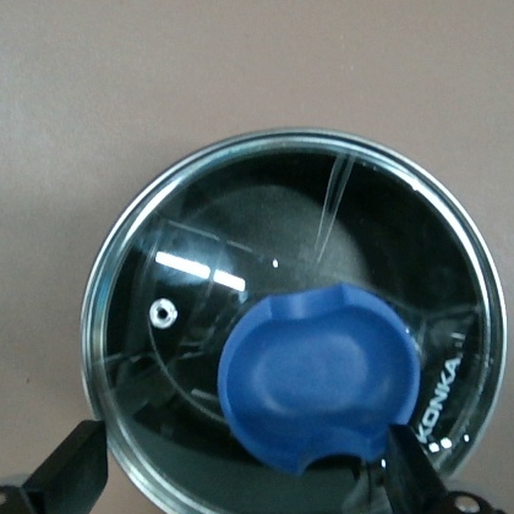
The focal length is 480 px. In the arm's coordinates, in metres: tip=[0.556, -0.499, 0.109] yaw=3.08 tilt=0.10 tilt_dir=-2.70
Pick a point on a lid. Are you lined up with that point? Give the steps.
Lid: at (277, 212)
Going straight down, the gripper lands at: (243, 372)
Error right in the image ≈ 0.019 m
Error up in the image ≈ 0.090 m
Image right, in the arm's axes = (cos(yaw), sin(yaw)) = (cos(3.08), sin(3.08)) = (-0.998, 0.062)
Image up, in the arm's axes = (-sin(yaw), cos(yaw)) = (-0.062, -0.998)
Move = error right × image right + error up × image up = 0.019 × (-0.998, 0.062) + 0.090 × (-0.062, -0.998) = (-0.025, -0.089) m
Target = tip + move = (0.556, -0.499) + (-0.025, -0.089) = (0.531, -0.588) m
Length of the move = √((-0.025)² + (-0.089)²) = 0.092 m
Lined up (within 0.02 m)? 0.092 ≥ 0.02, so no
